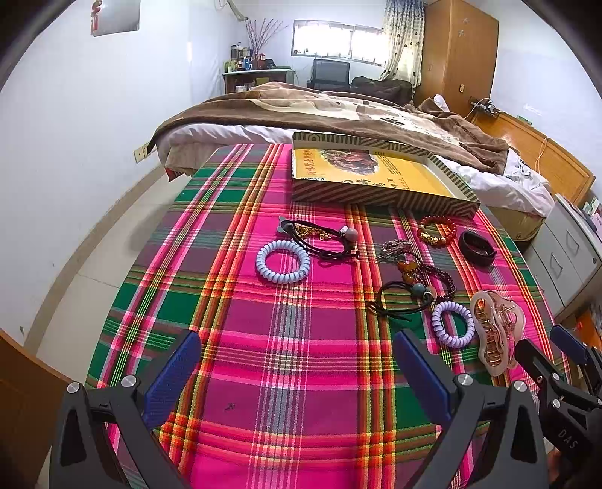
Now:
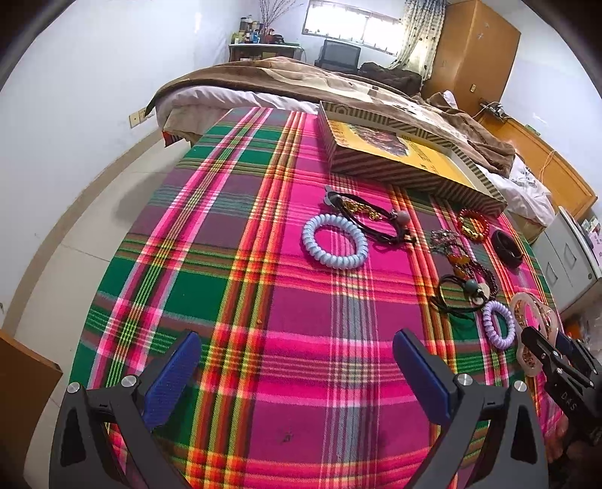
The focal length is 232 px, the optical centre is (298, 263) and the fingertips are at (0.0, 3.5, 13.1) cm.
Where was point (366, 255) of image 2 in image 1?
[306, 271]
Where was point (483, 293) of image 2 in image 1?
[431, 295]
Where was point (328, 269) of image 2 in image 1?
[274, 285]
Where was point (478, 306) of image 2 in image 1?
[421, 308]
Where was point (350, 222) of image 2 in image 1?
[298, 245]
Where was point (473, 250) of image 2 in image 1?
[433, 254]
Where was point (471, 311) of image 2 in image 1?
[409, 312]
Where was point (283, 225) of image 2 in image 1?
[244, 252]
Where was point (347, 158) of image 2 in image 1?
[304, 187]
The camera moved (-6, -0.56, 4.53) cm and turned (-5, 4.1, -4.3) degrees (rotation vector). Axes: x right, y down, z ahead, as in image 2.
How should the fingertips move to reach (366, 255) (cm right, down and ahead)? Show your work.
In image 1: (306, 271)
Lens distortion: small
Corrected for the turn = (306, 271) rotated by (5, -4.1, 4.3) degrees = (290, 251)
Shift in x = 290 − 366 = -76 px
Pixels from centre = 290 − 298 = -8 px
Depth = (focal length × move right − pixels from centre × move ahead) / shift = (232 × (-6) − (-8) × 4.53) / (-76) = (-1392 − (-36.24)) / (-76) = -1355.76 / (-76) = 17.8 cm
Right of the camera ≈ 5.4 cm
Down from the camera ≈ -0.6 cm
Offset = (right, down, depth) − fingertips = (5.4, -0.6, 17.8) − (0.0, 3.5, 13.1) = (5.4, -4.1, 4.7) cm
Between the fingers? no
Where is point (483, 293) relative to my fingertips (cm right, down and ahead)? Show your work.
In image 1: (431, 295)
Lens distortion: too large to triangulate
Depth by eye ≈ 16.0 cm
Right of the camera ≈ 16.9 cm
Down from the camera ≈ 2.7 cm
Offset = (right, down, depth) − fingertips = (16.9, 2.7, 16.0) − (0.0, 3.5, 13.1) = (16.9, -0.8, 2.9) cm
Between the fingers? no
